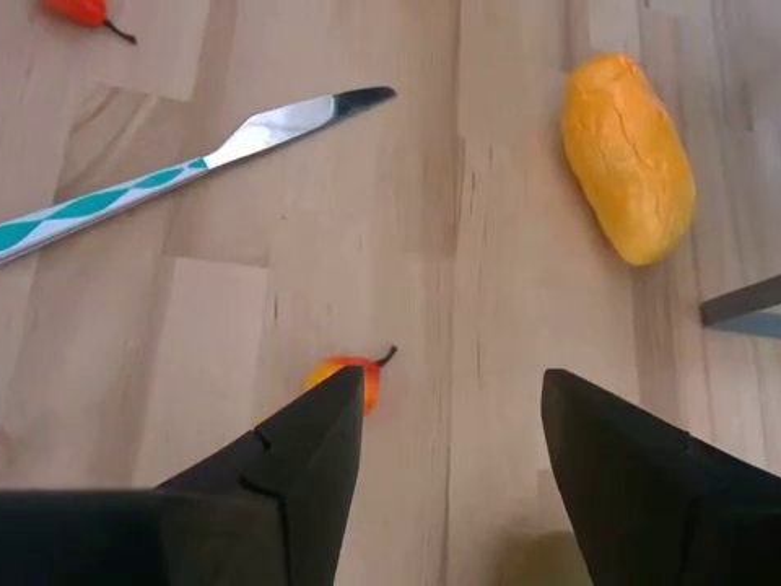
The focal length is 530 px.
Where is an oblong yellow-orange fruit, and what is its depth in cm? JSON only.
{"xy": [625, 153], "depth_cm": 27.5}
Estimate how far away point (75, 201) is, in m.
0.221
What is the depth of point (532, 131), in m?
0.316
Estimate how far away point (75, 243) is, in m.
0.224
